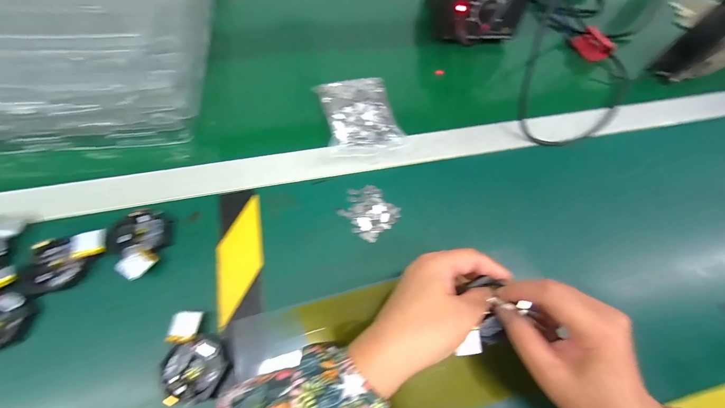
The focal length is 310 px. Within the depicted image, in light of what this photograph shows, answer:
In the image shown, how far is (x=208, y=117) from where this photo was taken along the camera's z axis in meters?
0.58

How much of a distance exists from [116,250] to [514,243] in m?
0.72

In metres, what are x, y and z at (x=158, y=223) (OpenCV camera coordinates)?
(-0.206, 0.019, 0.309)

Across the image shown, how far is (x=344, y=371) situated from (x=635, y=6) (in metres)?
1.18

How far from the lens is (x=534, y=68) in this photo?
565 mm

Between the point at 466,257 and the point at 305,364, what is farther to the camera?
the point at 466,257

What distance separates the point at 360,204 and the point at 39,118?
0.34 m

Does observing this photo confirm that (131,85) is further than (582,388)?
Yes

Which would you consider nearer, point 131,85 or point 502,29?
point 131,85

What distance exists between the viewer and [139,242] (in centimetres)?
29.7

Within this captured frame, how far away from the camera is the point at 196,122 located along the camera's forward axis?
56.7 cm

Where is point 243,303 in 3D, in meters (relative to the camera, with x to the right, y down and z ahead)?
(-0.113, 0.094, 0.288)

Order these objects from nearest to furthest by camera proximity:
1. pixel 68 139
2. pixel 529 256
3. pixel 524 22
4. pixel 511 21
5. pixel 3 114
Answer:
pixel 3 114 → pixel 68 139 → pixel 511 21 → pixel 524 22 → pixel 529 256

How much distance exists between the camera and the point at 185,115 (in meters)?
0.36

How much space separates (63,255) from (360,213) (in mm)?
288

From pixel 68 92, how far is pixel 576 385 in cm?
49.0

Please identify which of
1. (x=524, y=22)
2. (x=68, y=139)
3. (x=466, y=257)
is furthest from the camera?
(x=524, y=22)

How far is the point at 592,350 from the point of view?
19.6 cm

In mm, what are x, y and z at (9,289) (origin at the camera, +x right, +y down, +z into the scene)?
(-318, 77, 275)

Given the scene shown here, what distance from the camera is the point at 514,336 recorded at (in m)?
0.23

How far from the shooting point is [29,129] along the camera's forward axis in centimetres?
32.6

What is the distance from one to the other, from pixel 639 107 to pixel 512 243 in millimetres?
363

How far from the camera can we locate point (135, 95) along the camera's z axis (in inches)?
12.14
